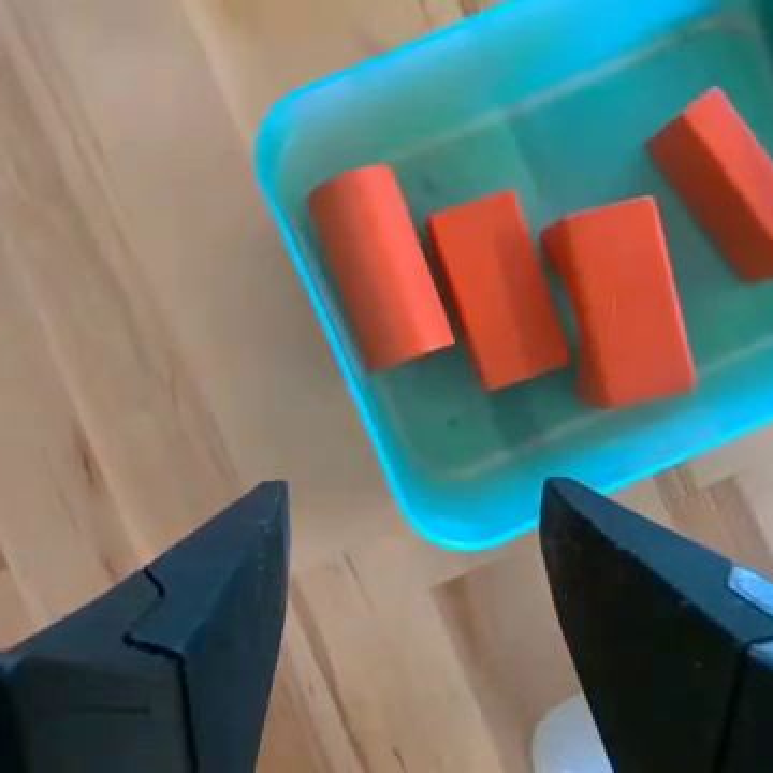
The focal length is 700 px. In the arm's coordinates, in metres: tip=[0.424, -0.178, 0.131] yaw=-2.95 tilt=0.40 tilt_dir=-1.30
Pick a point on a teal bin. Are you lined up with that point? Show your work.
Teal bin: pixel (490, 456)
Going straight down, the gripper lands at: (399, 457)
Offset right in the picture ≈ 0.032 m
Offset up in the picture ≈ 0.000 m
Picture right, in the arm's axes = (cos(yaw), sin(yaw)) = (cos(-2.95), sin(-2.95)) = (-0.982, -0.190)
Picture up, in the arm's axes = (-sin(yaw), cos(yaw)) = (0.190, -0.982)
Move = offset right × picture right + offset up × picture up = 0.032 × (-0.982, -0.190) + 0.000 × (0.190, -0.982) = (-0.031, -0.006) m
Goal = tip + move = (0.424, -0.178) + (-0.031, -0.006) = (0.393, -0.184) m
Distance to move = √((-0.031)² + (-0.006)²) = 0.032 m
Lined up (within 0.02 m)? 0.032 ≥ 0.02, so no
